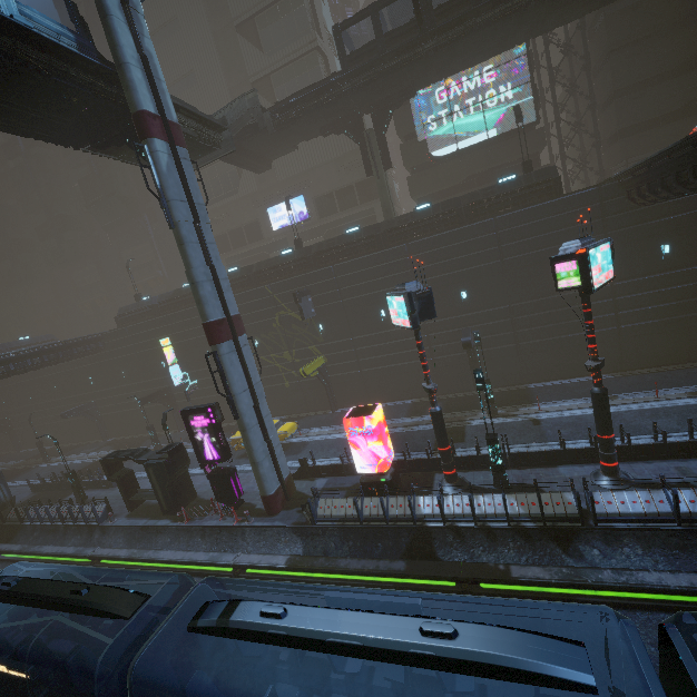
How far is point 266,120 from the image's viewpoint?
27.0m

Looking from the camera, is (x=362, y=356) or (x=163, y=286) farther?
(x=163, y=286)

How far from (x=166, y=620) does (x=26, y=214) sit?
230 ft

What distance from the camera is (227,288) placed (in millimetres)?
17486

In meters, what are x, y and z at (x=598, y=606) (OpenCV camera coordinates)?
(7.62, 7.86, 10.89)

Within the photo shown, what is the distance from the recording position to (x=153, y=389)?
37.9m

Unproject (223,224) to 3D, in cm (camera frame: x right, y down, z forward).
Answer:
(-1666, -1650, 4729)

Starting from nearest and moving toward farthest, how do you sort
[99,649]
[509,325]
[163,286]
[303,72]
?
[99,649] → [509,325] → [303,72] → [163,286]

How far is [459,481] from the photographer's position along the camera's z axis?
16422mm

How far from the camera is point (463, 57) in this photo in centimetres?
2499

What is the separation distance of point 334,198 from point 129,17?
2837 cm

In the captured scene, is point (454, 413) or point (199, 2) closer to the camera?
point (454, 413)

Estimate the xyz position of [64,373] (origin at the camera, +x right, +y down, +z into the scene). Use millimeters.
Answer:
(-33723, 2966, 41988)

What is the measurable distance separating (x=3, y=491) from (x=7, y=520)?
406cm

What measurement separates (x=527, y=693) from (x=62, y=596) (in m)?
9.40

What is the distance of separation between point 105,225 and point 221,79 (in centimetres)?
2536

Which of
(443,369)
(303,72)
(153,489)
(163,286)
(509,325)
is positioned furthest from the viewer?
(163,286)

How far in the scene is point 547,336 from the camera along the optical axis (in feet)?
80.8

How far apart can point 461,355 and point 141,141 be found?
22.8m

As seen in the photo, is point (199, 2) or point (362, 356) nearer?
point (362, 356)

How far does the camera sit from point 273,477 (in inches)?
712

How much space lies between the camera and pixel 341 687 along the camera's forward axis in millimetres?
6484

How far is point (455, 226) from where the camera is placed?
25061 mm
